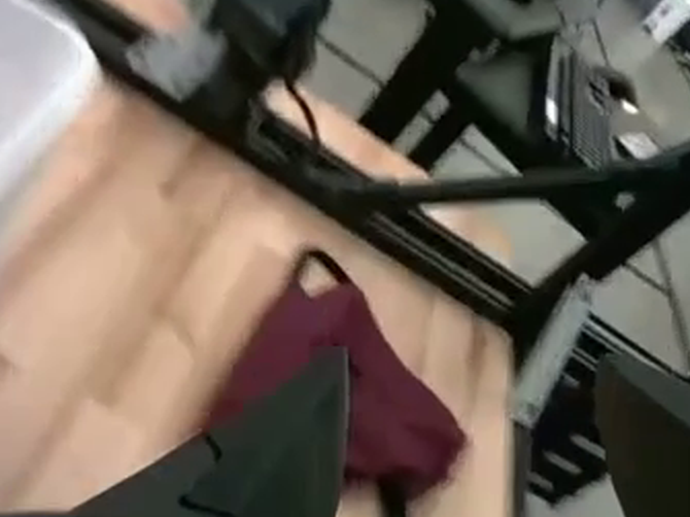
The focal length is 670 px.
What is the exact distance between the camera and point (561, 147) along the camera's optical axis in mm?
826

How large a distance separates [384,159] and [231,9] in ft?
0.829

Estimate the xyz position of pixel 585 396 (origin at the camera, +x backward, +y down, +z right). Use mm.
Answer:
(-679, 146, 254)

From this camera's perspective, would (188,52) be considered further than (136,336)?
Yes

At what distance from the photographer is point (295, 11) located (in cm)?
53.2

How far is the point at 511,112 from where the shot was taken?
89.4 cm

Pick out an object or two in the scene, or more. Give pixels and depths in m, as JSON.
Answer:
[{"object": "maroon garment", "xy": [392, 412], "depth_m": 0.493}]

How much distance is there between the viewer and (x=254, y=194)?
1.934 ft

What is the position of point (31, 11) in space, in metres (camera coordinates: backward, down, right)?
(-0.252, -0.089, -0.112)

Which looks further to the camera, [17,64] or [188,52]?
[188,52]

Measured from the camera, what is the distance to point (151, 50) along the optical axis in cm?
61.2

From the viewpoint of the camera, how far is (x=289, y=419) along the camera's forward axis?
0.080 meters

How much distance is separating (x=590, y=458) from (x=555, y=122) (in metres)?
0.432

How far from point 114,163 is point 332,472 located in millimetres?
476

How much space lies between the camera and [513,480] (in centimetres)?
53.2

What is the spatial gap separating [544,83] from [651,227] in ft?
1.540

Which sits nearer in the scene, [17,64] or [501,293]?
[17,64]

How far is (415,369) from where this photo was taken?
554mm
